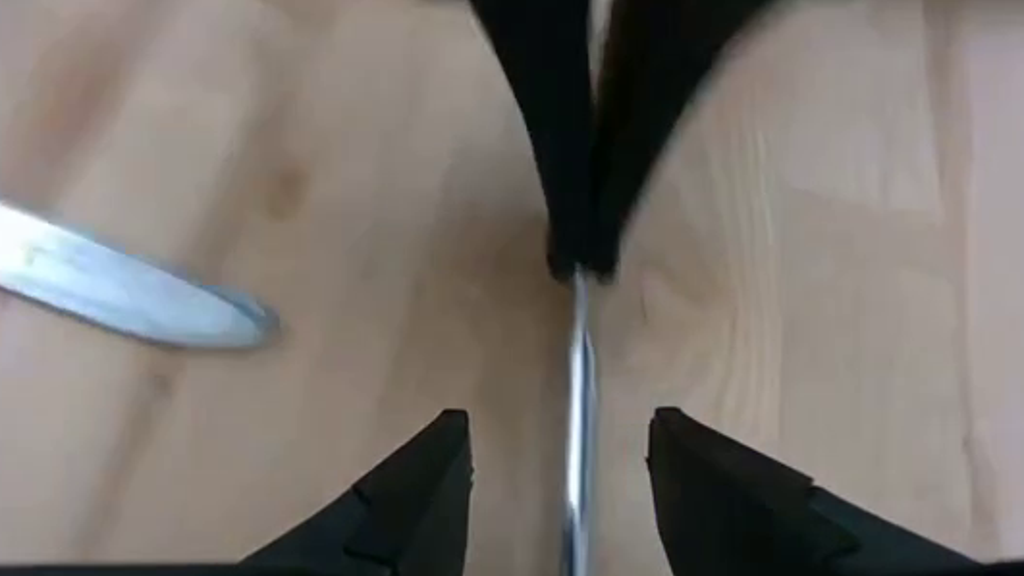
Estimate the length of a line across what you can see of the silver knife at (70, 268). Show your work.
Actual size ≈ 1.9 cm
Edges: (56, 307), (83, 235)
Size in pixels = √((83 - 56)² + (307 - 235)²) = 77 px
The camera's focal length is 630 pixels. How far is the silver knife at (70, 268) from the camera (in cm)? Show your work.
Depth = focal length × actual size / size in pixels = 630 × 1.9 / 77 = 15.5 cm
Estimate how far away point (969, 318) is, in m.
0.168
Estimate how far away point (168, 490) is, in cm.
13.4
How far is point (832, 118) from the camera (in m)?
0.194
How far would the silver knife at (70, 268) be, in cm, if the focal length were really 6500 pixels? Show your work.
Depth = focal length × actual size / size in pixels = 6500 × 1.9 / 77 = 160.4 cm
